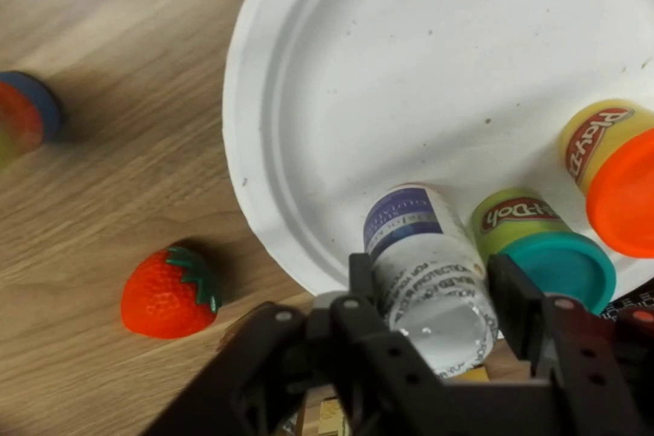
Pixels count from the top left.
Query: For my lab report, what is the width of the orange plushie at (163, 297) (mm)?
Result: 48
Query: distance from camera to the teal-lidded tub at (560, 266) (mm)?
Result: 172
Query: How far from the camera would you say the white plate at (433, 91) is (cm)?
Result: 18.9
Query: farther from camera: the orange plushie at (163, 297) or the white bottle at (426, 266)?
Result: orange plushie
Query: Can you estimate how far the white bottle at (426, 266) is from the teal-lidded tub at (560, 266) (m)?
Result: 0.060
